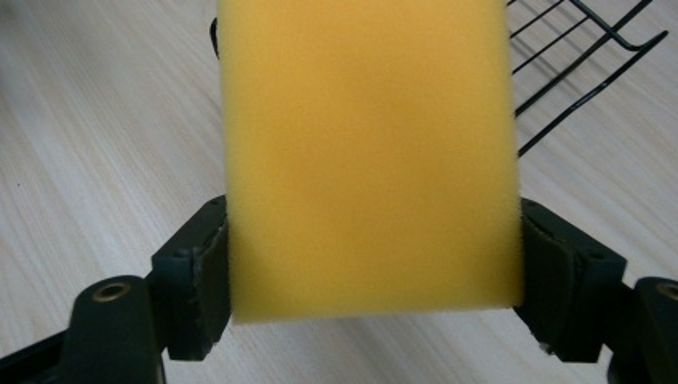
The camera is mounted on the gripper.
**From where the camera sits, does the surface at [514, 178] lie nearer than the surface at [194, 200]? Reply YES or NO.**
YES.

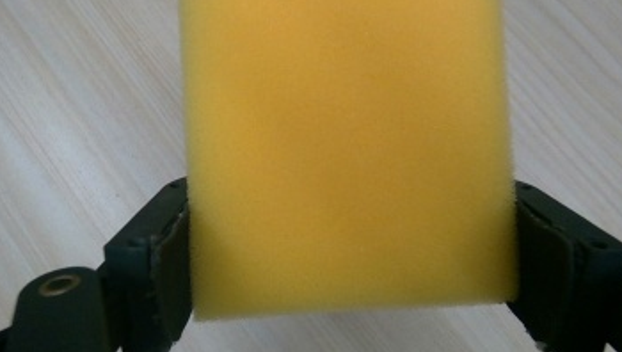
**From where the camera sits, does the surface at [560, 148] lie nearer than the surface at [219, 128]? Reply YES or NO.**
NO.

